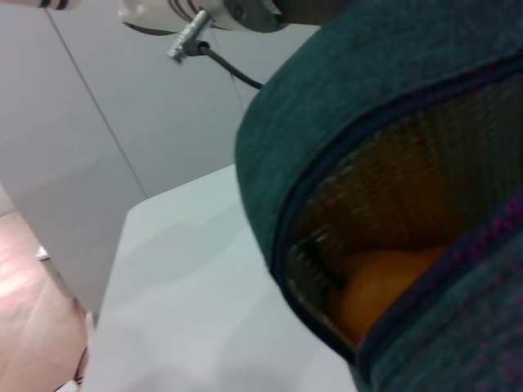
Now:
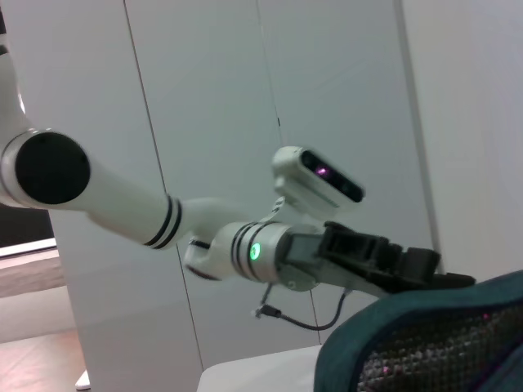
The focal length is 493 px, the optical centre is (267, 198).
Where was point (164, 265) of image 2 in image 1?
[81, 118]
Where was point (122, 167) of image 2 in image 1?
out of view
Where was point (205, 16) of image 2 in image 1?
out of view
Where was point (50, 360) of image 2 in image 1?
[10, 239]
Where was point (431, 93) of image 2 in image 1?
out of view
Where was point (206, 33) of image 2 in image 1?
out of view
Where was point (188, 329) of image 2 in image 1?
[128, 179]
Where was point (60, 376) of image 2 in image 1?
[25, 252]
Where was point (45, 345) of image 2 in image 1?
[1, 227]
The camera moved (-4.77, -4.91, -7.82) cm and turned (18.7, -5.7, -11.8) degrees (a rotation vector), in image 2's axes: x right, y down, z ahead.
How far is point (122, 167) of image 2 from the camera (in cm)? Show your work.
Match in image 1: out of view, so can't triangulate
Depth by eye ≈ 137.8 cm
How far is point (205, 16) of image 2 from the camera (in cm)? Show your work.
Match in image 1: out of view, so can't triangulate
Depth by eye ≈ 133.6 cm
